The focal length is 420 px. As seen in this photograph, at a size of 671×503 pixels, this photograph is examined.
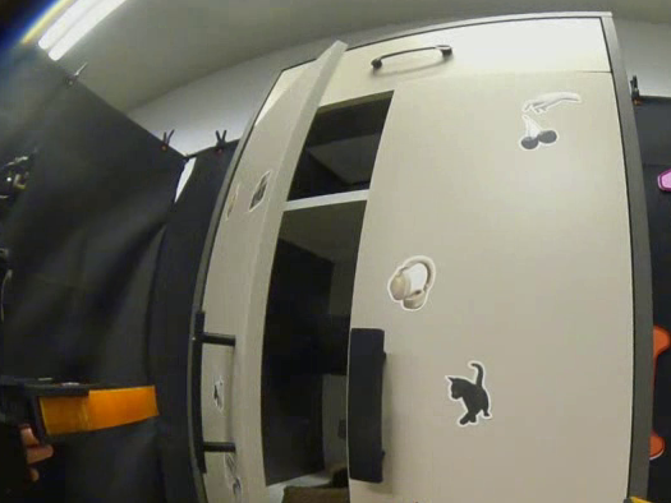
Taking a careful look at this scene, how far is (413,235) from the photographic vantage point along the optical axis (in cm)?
38.1

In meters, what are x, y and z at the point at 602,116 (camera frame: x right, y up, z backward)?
(0.243, 0.166, -0.324)

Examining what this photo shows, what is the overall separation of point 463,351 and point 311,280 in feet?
1.564

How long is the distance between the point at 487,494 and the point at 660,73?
5.831ft

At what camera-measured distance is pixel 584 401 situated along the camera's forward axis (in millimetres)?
243

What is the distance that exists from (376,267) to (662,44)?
1858 mm

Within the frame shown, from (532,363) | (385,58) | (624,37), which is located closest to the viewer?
(532,363)

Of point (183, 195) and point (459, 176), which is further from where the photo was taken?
point (183, 195)

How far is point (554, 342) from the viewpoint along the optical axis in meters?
0.274

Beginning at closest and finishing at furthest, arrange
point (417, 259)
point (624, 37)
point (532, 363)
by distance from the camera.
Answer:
point (532, 363) → point (417, 259) → point (624, 37)

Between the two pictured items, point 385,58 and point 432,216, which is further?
point 385,58

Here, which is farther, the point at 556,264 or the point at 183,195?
the point at 183,195

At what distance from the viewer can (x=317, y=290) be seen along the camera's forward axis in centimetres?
78.1

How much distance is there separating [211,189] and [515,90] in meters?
1.073

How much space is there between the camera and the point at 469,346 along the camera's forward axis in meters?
0.312

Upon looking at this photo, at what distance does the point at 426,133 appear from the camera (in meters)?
0.428

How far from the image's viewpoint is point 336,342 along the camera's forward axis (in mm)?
786

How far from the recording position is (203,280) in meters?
0.526

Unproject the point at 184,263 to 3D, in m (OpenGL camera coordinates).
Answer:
(-0.469, -0.020, -1.182)

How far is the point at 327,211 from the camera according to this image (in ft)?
1.778

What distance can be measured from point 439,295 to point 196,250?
0.996 metres

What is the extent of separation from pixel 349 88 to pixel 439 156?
23.4 centimetres

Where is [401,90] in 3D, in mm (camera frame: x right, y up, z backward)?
(64, 235, -489)
